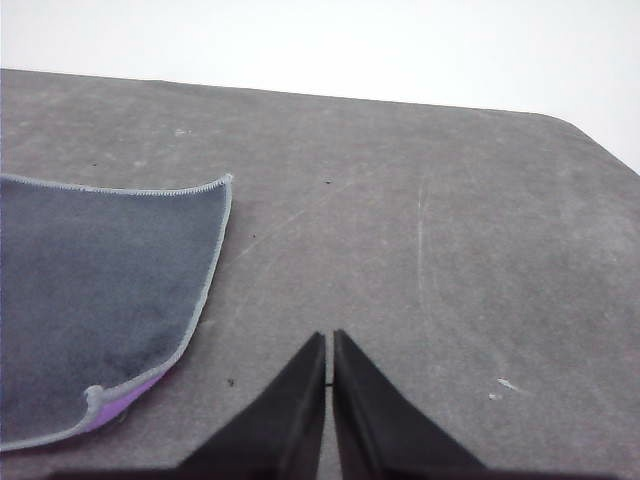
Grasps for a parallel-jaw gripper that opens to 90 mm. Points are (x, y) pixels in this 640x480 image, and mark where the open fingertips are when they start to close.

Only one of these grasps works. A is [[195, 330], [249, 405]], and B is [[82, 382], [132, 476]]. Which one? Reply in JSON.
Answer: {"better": "B", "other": "misses"}

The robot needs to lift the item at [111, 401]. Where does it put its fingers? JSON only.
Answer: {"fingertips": [[116, 383], [157, 423]]}

